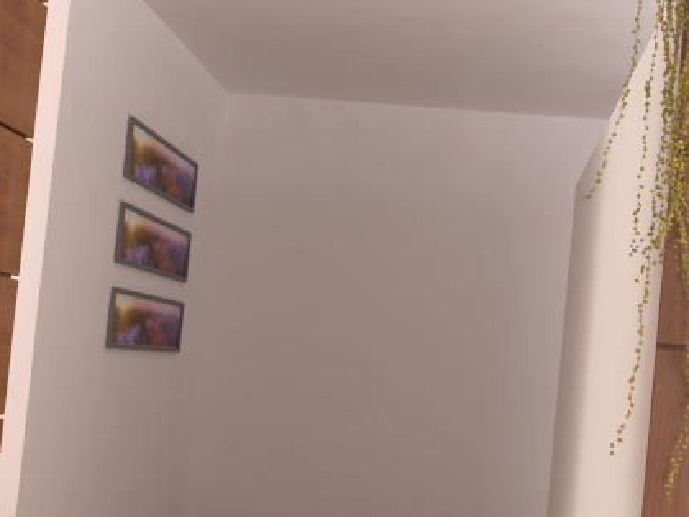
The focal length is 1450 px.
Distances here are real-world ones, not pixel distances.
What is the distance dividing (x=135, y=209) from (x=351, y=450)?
2.28 m

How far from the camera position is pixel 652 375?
120 inches

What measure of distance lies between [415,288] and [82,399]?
2650 mm

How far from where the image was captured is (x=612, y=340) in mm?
4060

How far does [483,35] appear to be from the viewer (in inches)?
239

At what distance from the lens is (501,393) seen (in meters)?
7.71

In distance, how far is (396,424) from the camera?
7750 mm

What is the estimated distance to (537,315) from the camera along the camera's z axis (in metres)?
7.73

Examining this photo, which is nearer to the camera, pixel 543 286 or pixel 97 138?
pixel 97 138

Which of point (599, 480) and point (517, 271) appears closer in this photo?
point (599, 480)

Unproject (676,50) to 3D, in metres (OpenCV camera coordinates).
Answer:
(0.69, -0.43, 3.07)

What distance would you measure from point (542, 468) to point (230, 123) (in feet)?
8.17

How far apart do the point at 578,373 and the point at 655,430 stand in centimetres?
237

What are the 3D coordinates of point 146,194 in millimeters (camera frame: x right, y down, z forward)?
(-864, -279, 6322)

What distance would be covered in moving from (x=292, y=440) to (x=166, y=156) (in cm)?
194

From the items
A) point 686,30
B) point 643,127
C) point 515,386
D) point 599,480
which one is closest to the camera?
point 686,30

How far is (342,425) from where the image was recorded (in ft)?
25.5

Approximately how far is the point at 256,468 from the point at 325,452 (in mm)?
384

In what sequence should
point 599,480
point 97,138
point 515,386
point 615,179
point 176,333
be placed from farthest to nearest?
point 515,386 → point 176,333 → point 97,138 → point 615,179 → point 599,480

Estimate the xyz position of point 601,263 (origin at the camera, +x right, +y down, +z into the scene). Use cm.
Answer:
(83, 2, 474)

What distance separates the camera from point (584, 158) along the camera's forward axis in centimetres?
777

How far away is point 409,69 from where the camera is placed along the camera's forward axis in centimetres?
692
